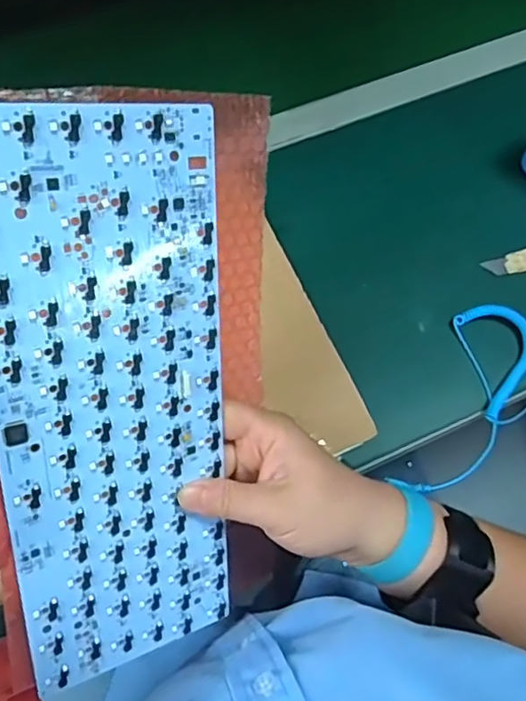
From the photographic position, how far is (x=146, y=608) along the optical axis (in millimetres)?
359

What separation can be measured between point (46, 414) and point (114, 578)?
0.365 feet

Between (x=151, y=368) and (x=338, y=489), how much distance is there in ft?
0.42

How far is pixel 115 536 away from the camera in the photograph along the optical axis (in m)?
0.33

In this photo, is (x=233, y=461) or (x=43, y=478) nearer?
(x=43, y=478)

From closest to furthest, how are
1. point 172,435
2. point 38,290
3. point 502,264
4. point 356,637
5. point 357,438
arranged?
1. point 38,290
2. point 356,637
3. point 172,435
4. point 357,438
5. point 502,264

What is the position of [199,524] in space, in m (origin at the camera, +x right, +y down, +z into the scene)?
(-0.039, 0.104, 0.362)

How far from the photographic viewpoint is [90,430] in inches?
11.97

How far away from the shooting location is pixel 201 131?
286 millimetres

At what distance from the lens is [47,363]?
11.11 inches

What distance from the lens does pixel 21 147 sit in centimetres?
24.8

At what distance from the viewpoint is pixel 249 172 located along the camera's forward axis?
13.64 inches

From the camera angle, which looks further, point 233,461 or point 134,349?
point 233,461

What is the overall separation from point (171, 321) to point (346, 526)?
153 millimetres

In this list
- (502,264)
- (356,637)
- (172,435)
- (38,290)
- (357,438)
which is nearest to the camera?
(38,290)

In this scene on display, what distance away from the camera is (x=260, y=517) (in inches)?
13.26

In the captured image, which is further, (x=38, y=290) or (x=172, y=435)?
(x=172, y=435)

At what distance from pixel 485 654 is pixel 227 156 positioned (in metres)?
0.28

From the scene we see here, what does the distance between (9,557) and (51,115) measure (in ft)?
0.70

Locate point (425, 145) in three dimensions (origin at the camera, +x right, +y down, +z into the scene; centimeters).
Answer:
(16.2, -20.7, 60.1)

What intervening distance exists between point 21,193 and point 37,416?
0.10 m

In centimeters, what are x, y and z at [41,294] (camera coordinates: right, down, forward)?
(-10.1, -2.6, 27.1)

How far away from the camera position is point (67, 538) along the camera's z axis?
31.7cm
